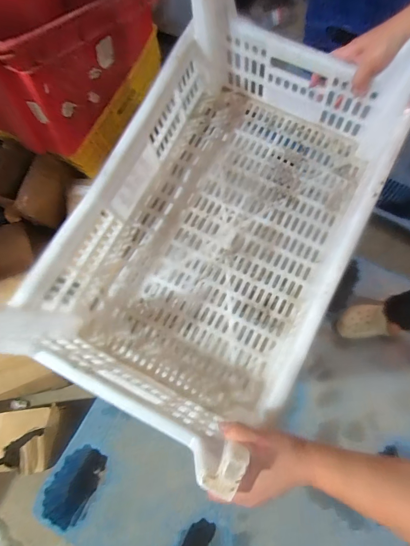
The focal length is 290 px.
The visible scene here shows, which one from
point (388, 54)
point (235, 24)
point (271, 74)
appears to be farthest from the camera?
point (271, 74)

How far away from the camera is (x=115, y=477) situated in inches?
35.54

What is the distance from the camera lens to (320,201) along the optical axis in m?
0.512

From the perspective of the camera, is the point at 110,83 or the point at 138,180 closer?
the point at 138,180

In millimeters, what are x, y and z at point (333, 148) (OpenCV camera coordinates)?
(245, -234, 530)

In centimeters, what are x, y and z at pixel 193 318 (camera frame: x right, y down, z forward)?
(-1.5, 7.7, 49.6)

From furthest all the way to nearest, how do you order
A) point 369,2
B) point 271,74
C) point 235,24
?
point 369,2
point 271,74
point 235,24

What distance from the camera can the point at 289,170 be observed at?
52.9cm

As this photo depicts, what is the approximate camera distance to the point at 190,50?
0.503m

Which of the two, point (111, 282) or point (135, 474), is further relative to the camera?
point (135, 474)

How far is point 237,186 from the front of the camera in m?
0.541

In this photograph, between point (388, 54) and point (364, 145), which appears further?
point (364, 145)

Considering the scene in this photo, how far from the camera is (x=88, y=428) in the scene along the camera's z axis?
3.028 ft

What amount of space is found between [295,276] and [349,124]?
0.955 ft

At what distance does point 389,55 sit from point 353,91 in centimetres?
6.2

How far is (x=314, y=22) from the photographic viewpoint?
97.8 cm

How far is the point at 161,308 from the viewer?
20.16 inches

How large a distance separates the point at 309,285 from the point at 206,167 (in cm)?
29.4

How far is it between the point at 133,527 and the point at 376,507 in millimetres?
895

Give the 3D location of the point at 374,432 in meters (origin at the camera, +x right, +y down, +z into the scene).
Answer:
(0.540, 0.503, 0.843)

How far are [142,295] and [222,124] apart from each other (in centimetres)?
35.8

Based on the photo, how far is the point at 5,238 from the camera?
1141mm

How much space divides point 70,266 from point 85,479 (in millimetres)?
901
